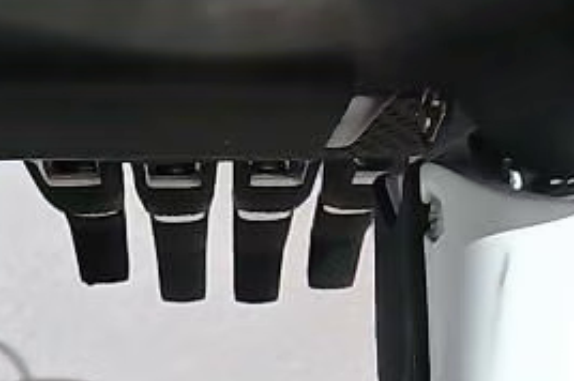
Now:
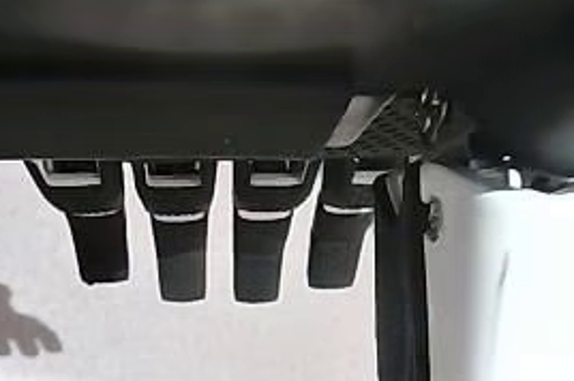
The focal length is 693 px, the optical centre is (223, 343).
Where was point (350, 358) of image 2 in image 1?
out of view
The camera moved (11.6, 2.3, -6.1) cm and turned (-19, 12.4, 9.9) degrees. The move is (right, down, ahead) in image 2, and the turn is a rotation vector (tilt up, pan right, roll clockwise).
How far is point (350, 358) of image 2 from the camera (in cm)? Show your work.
Same point in image 1: out of view, so can't triangulate
Depth ≈ 80.5 cm
